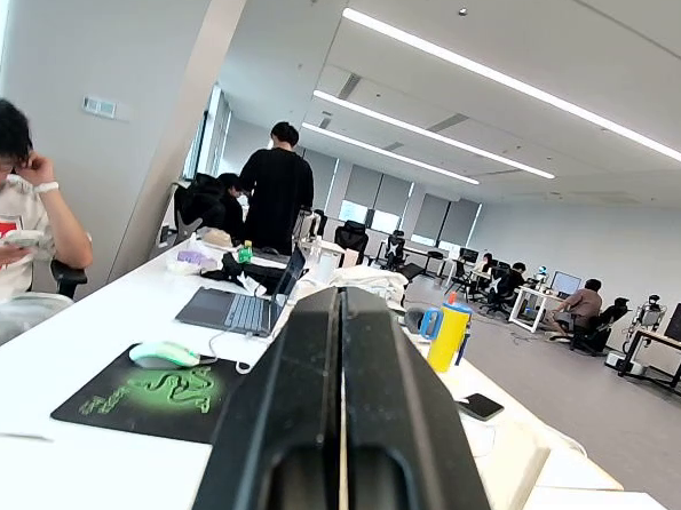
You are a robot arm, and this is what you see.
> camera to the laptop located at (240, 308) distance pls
1.072 m
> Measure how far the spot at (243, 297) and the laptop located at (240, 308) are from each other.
0.098 m
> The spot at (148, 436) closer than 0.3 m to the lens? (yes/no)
No
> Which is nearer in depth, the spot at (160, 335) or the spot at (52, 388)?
The spot at (52, 388)
